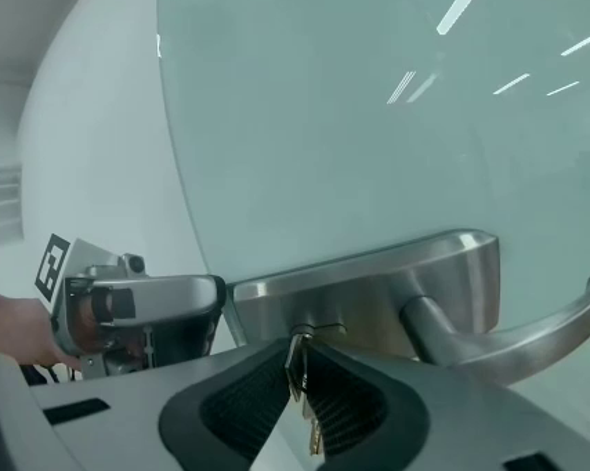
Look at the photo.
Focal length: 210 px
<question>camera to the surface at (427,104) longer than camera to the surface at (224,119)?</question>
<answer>Nope</answer>
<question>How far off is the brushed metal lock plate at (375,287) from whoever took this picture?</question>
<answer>Approx. 4.8 in</answer>
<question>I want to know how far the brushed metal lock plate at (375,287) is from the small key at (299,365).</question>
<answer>Approx. 2.5 in</answer>
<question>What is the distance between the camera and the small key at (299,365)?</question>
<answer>Approx. 4.1 in</answer>
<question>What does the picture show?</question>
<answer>A gripper with dark, ribbed fingers is at keys hanging from the lock of a glass door with a brushed metal handle, while a hand and another device are at the left.</answer>
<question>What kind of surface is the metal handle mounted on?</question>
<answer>A glass door</answer>
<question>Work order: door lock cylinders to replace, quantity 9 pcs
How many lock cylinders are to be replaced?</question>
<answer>9 pcs</answer>
